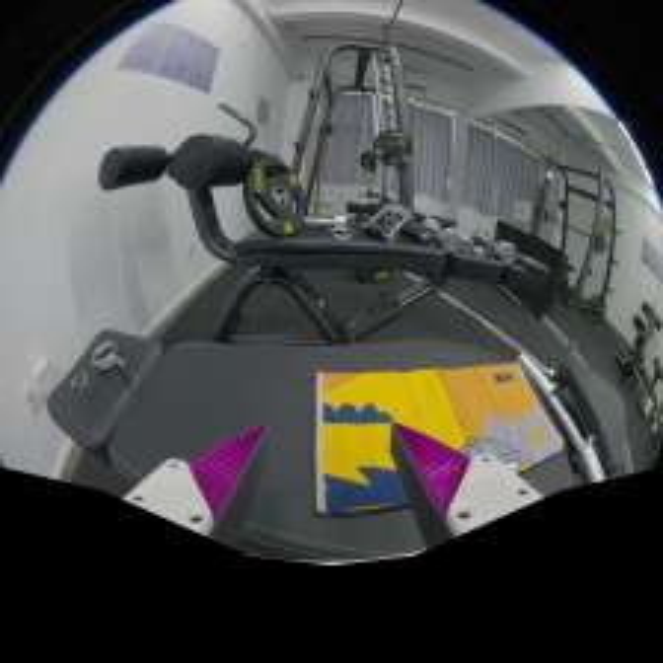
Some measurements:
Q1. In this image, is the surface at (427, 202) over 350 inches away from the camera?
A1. nope

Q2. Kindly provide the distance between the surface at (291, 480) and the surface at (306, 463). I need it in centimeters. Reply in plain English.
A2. Between the surface at (291, 480) and the surface at (306, 463), the distance is 2.6 centimeters.

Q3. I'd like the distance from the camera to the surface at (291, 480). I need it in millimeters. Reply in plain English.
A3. Along the camera's viewing axis, the surface at (291, 480) is 223 millimeters out.

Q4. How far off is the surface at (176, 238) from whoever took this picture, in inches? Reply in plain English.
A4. Seen from the camera, the surface at (176, 238) lies at a depth of 49.8 inches.

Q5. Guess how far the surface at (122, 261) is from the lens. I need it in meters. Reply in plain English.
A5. The range from the camera to the surface at (122, 261) is 0.838 meters.

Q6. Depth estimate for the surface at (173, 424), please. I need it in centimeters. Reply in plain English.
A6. The surface at (173, 424) lies at roughly 25.6 centimeters from the camera.

